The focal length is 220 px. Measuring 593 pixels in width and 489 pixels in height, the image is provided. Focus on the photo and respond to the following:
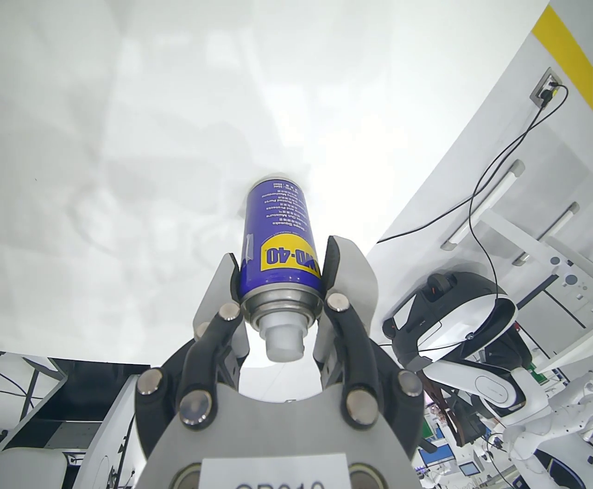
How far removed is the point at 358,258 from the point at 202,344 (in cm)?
7.2

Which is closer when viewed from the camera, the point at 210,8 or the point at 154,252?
the point at 210,8

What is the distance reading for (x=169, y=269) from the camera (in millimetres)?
201

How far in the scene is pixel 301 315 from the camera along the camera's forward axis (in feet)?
0.32

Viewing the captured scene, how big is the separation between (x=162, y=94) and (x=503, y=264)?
193.3cm

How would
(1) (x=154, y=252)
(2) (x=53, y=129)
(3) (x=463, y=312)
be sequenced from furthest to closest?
(3) (x=463, y=312), (1) (x=154, y=252), (2) (x=53, y=129)

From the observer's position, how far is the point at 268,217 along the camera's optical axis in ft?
0.40

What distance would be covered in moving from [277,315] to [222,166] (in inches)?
4.19

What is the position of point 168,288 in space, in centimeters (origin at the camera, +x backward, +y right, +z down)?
(-21.6, -11.4, 4.0)

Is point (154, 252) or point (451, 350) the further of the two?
point (451, 350)

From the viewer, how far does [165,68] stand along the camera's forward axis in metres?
0.11

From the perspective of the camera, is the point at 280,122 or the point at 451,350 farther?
the point at 451,350

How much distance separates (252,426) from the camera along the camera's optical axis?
59 mm

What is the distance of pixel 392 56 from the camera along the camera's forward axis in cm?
12.0

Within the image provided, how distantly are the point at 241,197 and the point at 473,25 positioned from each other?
183mm

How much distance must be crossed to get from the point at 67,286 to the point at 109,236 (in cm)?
7.9

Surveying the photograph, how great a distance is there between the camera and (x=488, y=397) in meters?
1.01

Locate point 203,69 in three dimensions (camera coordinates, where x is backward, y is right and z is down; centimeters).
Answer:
(-11.3, -4.4, -9.4)

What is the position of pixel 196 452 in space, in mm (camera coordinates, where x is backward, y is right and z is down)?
(-55, -23, 51)

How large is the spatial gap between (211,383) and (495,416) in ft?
5.15

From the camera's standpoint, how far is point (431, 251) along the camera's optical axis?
113.5cm

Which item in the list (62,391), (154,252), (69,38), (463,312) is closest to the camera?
(69,38)

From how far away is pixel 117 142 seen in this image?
0.13 metres
